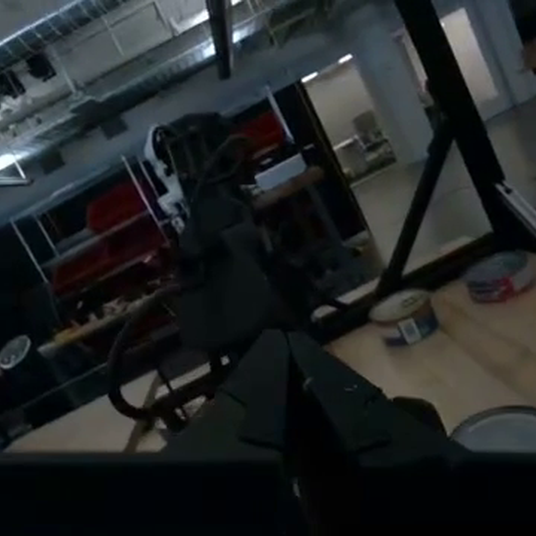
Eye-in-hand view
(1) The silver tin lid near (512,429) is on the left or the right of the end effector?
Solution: right
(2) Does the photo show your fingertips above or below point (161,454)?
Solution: above
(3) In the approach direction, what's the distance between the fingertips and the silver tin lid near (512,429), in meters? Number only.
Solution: 0.203
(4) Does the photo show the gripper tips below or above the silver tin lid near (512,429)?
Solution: above
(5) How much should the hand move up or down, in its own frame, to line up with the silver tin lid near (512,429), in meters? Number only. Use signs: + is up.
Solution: -0.179
